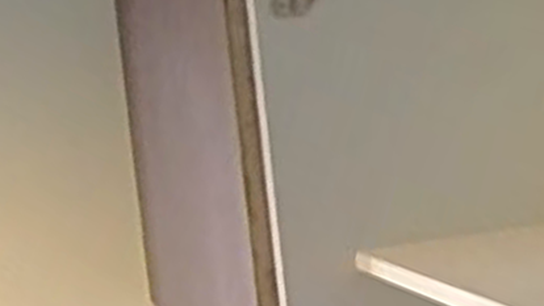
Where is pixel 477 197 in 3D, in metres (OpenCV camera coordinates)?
(0.198, 0.043, 1.033)

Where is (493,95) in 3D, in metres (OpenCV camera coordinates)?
(0.213, -0.056, 1.033)

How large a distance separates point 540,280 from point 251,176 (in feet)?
0.999

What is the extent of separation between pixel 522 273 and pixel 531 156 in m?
0.113

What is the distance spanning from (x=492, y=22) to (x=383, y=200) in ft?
0.658

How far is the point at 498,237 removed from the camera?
40.74 inches

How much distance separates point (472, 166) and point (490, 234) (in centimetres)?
6.9

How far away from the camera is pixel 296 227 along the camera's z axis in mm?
965

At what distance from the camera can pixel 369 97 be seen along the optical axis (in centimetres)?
99.3

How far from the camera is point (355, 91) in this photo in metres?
0.985

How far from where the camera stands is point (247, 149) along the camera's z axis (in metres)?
0.962

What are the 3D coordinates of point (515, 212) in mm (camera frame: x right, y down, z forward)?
(235, 57, 1038)

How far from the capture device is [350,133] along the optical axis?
0.989m

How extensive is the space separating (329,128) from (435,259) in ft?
0.542

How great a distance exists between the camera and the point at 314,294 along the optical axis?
98.2 centimetres

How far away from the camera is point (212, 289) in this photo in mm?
1141

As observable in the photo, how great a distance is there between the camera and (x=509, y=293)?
1.032 meters

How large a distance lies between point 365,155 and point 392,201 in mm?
51
